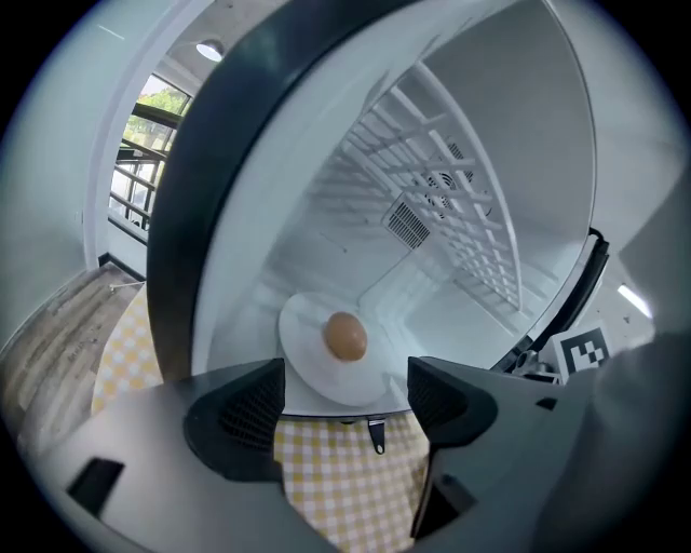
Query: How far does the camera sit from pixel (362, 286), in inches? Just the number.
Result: 12.4
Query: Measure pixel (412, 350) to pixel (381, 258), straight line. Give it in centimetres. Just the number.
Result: 20.5
